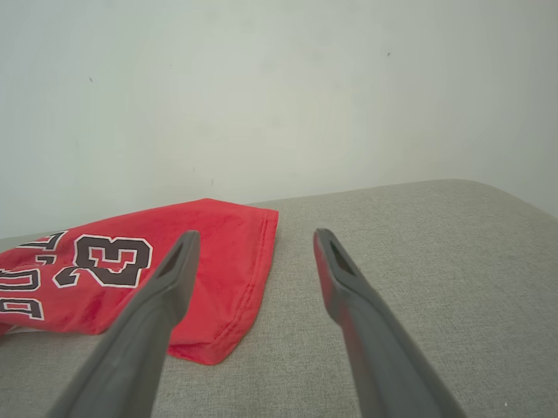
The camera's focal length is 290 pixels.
Prompt: How far from the camera would you say pixel (x=481, y=71) is, in cm?
Response: 55.9 cm

Prompt: For this image, is pixel (x=355, y=345) less than 4 cm away from the camera? Answer yes or no.
Response: No

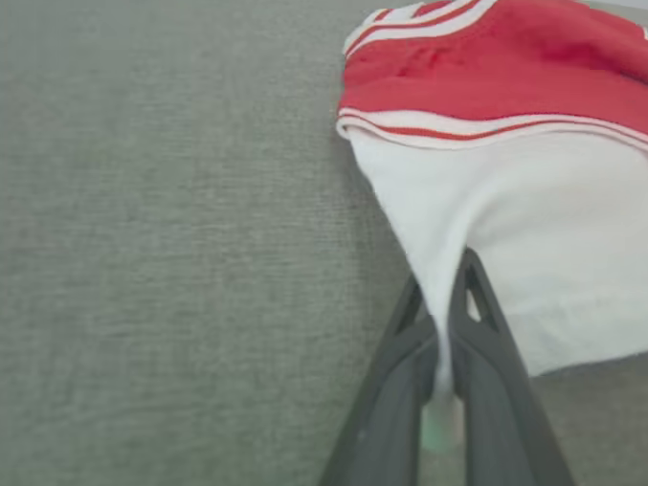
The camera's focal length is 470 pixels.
Prompt: How far from the camera would you say pixel (x=5, y=76) is, in cm?
Response: 19.8 cm

Prompt: For this image, is pixel (x=91, y=136) less than 30 cm away from the camera? Answer yes or no.
Response: Yes

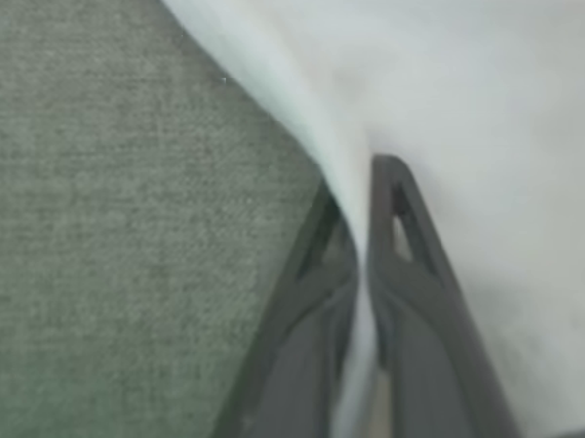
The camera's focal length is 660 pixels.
Prompt: How far from the camera would you say pixel (x=124, y=356) is, in cm?
Response: 9.3 cm

Prompt: For this image, is pixel (x=67, y=66) less than 5 cm away from the camera? Answer yes or no.
Response: No

